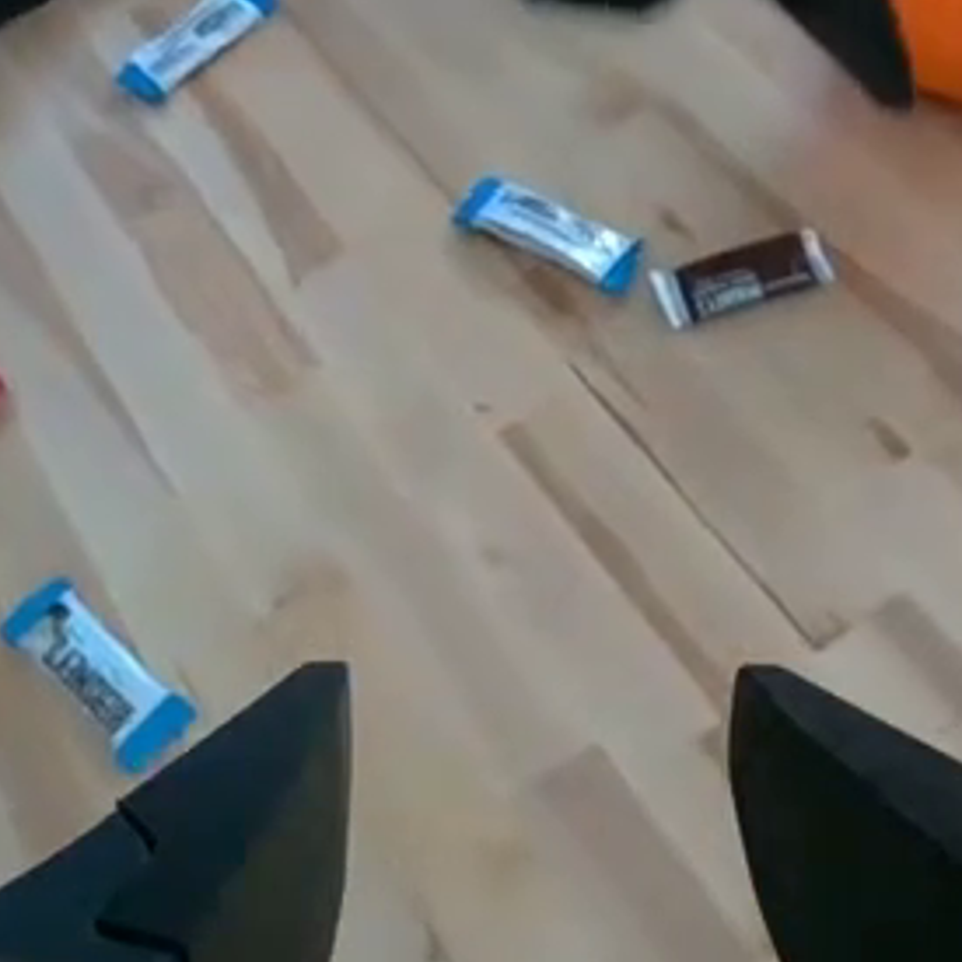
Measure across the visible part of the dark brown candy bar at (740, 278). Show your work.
Real span ≈ 7.4 cm
Edge pixels: (660, 301), (822, 256)
Apparent span = √((822 − 660)² + (301 − 256)²) = 168 px
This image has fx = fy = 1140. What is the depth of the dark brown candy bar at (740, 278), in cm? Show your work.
Distance = focal length × real span / apparent span = 1140 × 7.4 / 168 = 50.2 cm
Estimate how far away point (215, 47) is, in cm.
62.4
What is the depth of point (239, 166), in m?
0.592
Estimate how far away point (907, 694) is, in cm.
42.6
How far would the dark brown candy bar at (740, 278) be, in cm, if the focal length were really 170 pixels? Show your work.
Distance = focal length × real span / apparent span = 170 × 7.4 / 168 = 7.5 cm
